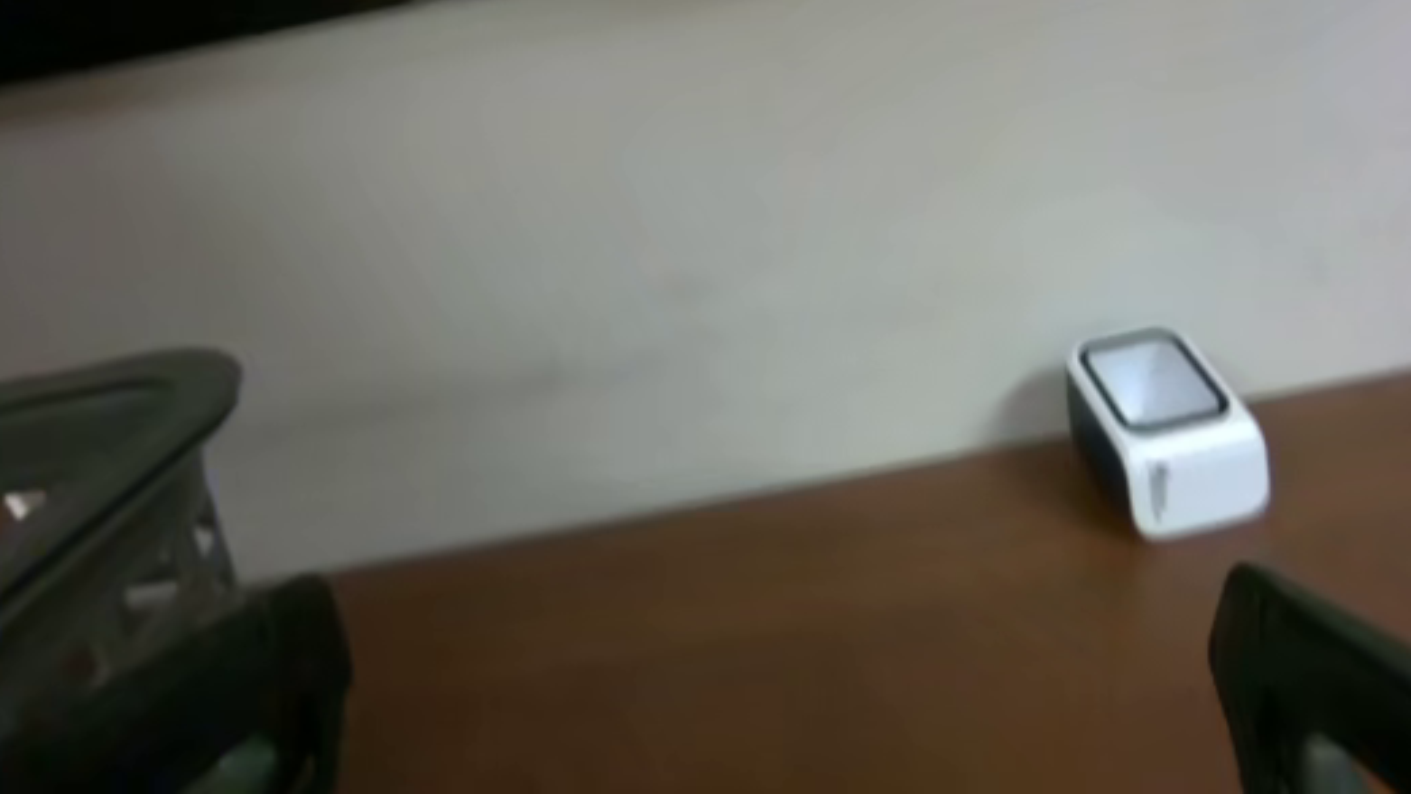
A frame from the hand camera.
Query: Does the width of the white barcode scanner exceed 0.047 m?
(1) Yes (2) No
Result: 1
